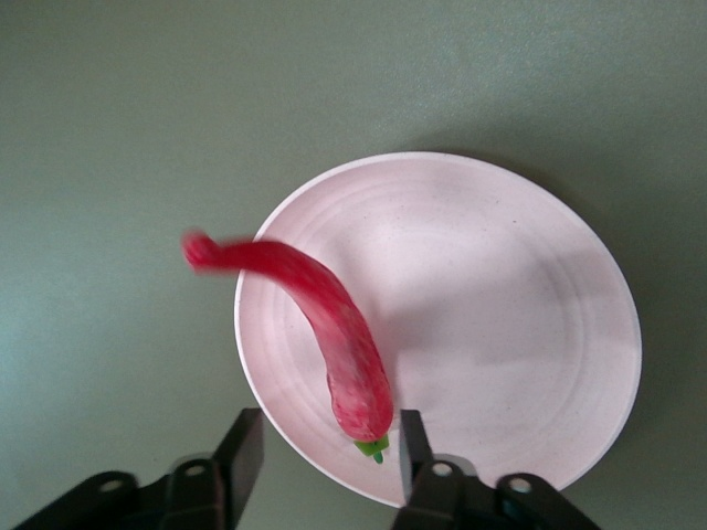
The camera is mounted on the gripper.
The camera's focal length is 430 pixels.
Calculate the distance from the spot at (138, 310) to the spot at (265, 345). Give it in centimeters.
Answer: 10.6 centimetres
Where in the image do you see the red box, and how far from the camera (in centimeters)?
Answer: not in this picture
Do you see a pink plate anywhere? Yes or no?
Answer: yes
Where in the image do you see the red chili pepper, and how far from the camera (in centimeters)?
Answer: (320, 320), 19.6 centimetres
